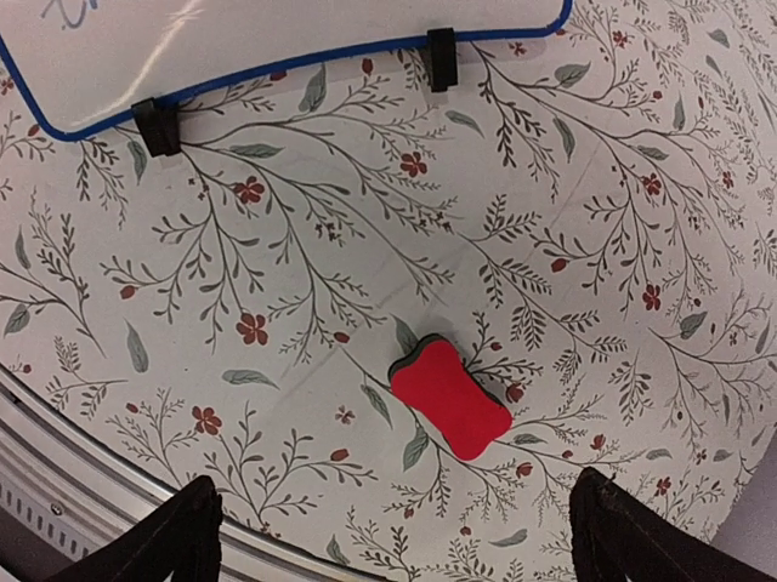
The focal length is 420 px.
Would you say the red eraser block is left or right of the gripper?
right
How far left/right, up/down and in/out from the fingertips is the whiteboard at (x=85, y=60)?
left 15.0 cm, then up 12.8 cm, then forward 11.5 cm
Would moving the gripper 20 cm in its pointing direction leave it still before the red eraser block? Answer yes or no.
no
